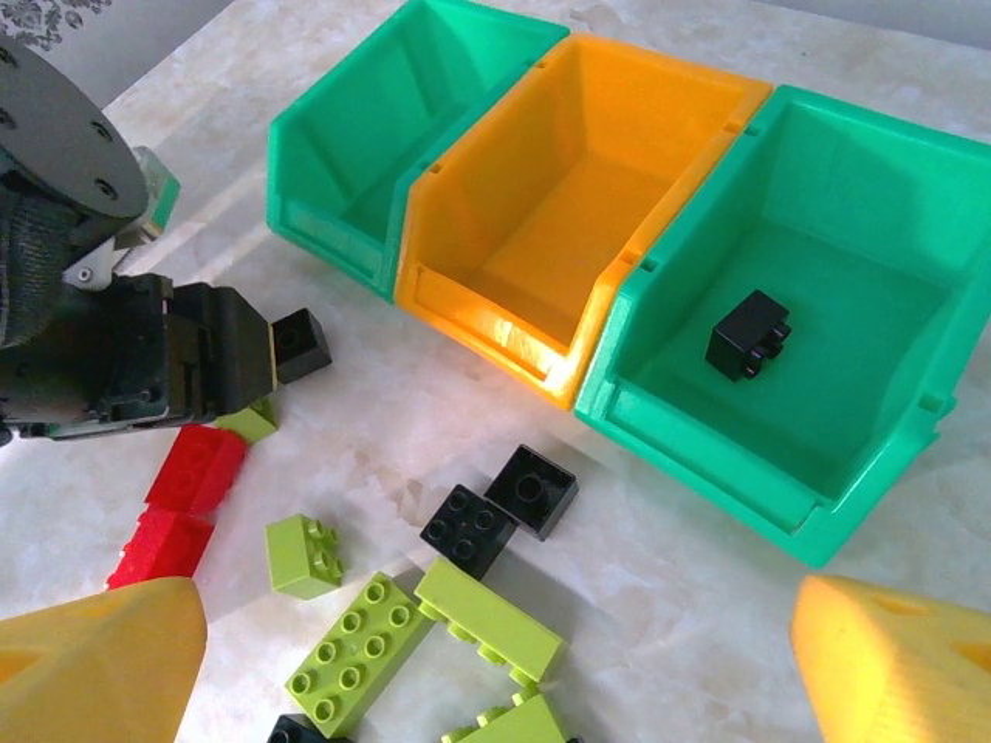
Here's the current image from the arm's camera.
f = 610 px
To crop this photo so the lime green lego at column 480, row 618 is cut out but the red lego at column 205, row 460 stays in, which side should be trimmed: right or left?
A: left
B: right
B

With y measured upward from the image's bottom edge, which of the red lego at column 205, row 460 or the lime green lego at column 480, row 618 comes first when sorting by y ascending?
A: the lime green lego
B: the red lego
A

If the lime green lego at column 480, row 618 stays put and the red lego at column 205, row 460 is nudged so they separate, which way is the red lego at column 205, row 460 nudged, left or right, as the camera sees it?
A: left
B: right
A

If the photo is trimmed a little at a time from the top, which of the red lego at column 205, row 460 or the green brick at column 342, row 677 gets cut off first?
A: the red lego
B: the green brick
A

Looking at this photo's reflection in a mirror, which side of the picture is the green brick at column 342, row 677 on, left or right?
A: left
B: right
B

